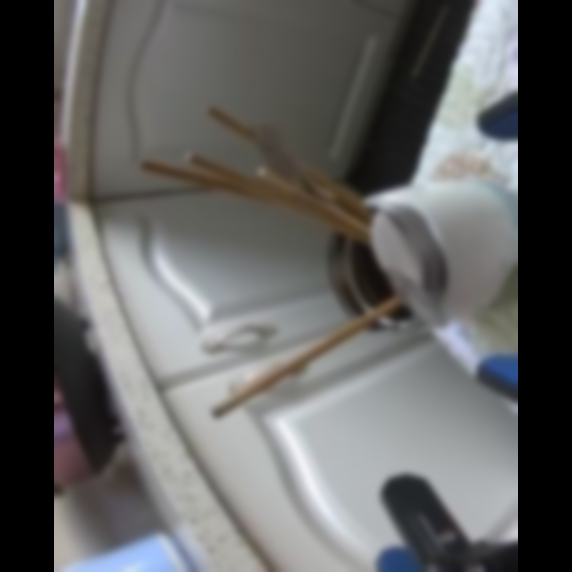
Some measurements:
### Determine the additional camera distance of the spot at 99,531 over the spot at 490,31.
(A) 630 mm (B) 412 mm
(B)

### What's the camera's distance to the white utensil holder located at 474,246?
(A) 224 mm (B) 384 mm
(A)

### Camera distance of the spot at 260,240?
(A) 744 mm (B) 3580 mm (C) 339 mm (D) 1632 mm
(A)

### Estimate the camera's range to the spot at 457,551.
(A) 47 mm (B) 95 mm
(B)

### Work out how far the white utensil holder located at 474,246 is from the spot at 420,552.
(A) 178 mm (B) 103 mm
(A)

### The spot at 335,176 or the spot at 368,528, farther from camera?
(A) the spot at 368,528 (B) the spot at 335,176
(B)

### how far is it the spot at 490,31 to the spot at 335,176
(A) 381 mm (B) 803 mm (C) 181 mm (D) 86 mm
(B)

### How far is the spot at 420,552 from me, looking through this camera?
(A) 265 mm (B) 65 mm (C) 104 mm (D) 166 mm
(C)

